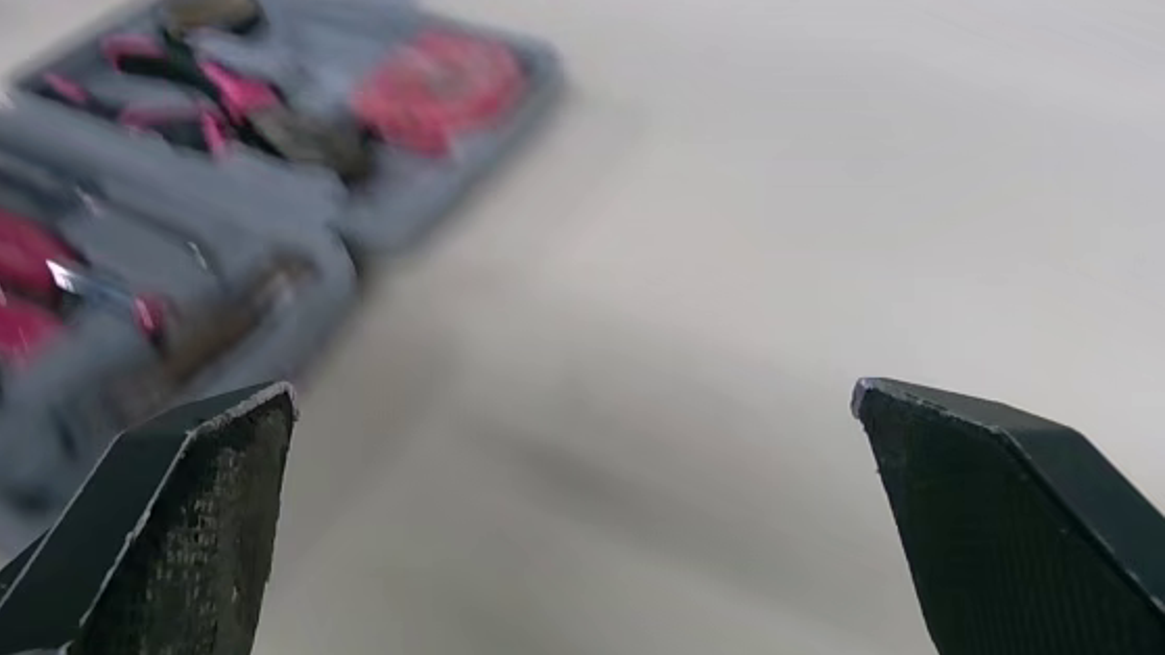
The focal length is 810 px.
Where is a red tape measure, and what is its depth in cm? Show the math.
Position in the image: (447, 86)
Endpoints: (378, 133), (504, 46)
Apparent span = sqrt((504 - 378)**2 + (133 - 46)**2) = 153 px
True span ~ 5.7 cm
Distance from the camera = focal length * true span / apparent span = 810 * 5.7 / 153 = 30.2 cm
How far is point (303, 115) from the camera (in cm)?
29.1
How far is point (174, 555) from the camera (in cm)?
6.7
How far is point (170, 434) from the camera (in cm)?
7.2
